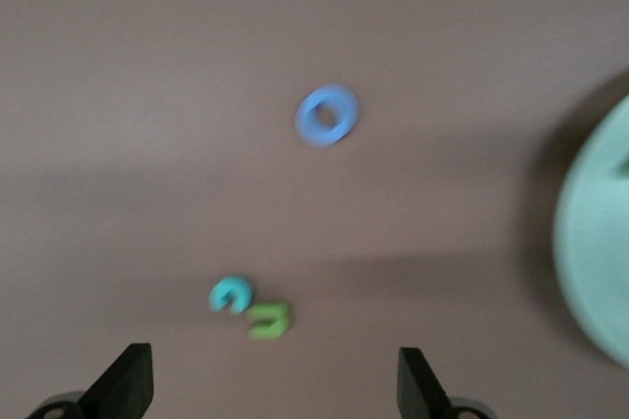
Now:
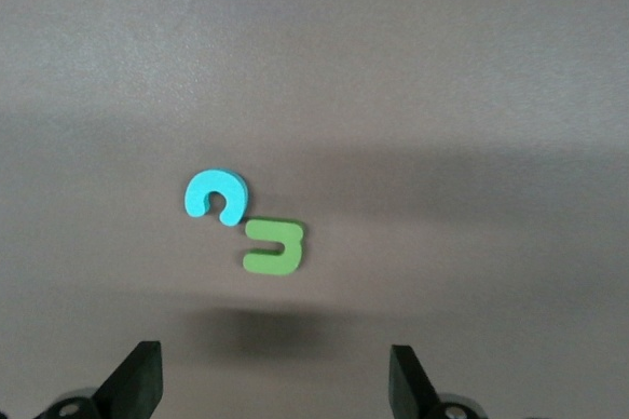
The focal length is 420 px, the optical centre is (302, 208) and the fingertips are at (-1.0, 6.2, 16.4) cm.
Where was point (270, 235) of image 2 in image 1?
[265, 314]
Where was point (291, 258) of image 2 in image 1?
[279, 327]
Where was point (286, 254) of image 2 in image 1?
[276, 323]
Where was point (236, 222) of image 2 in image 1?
[244, 309]
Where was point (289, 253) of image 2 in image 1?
[279, 322]
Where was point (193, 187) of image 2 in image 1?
[214, 293]
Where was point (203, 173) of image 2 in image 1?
[219, 284]
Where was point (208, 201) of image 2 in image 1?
[225, 299]
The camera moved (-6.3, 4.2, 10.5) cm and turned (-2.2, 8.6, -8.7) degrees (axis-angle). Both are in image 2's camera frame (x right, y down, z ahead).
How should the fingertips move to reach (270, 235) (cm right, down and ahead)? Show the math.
In image 1: (265, 314)
Lens distortion: small
Corrected for the turn = (265, 314) rotated by (2.2, -8.6, 8.7) degrees = (186, 288)
Parallax in x = 186 - 270 = -84 px
Pixels from centre = 186 - 302 = -116 px
Depth = (focal length * move right - pixels from centre * move ahead) / parallax = (420 * (-6.3) - (-116) * 10.5) / (-84) = (-2646 - (-1218)) / (-84) = -1428 / (-84) = 17.0 cm
Right of the camera = (x - centre x) * depth / focal length = (270 - 302) * 17.0 / 420 = -1.3 cm
Down from the camera = (y - centre y) * depth / focal length = (235 - 208) * 17.0 / 420 = 1.1 cm
From the fingertips = (right, down, depth) - fingertips = (-1.3, 1.1, 17.0) - (-1.0, 6.2, 16.4) = (-0.3, -5.1, 0.6) cm
Would closing now pinch that exact spot? no
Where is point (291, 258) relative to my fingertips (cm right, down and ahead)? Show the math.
In image 1: (279, 327)
Lens distortion: small
Corrected for the turn = (279, 327) rotated by (2.2, -8.6, 8.7) degrees = (199, 303)
Parallax in x = 199 - 291 = -92 px
Pixels from centre = 199 - 302 = -103 px
Depth = (focal length * move right - pixels from centre * move ahead) / parallax = (420 * (-6.3) - (-103) * 10.5) / (-92) = (-2646 - (-1081.5)) / (-92) = -1564.5 / (-92) = 17.0 cm
Right of the camera = (x - centre x) * depth / focal length = (291 - 302) * 17.0 / 420 = -0.4 cm
Down from the camera = (y - centre y) * depth / focal length = (258 - 208) * 17.0 / 420 = 2.0 cm
From the fingertips = (right, down, depth) - fingertips = (-0.4, 2.0, 17.0) - (-1.0, 6.2, 16.4) = (0.6, -4.2, 0.6) cm
Would closing now pinch that exact spot? no
